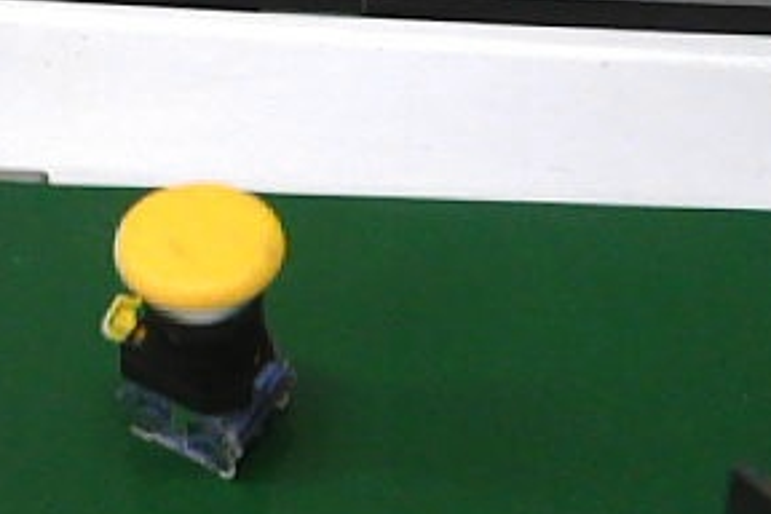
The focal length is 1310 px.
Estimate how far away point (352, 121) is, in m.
0.528
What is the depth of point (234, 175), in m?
0.506
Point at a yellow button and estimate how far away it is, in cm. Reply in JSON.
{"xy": [199, 247], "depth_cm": 29.0}
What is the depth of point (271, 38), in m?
0.563
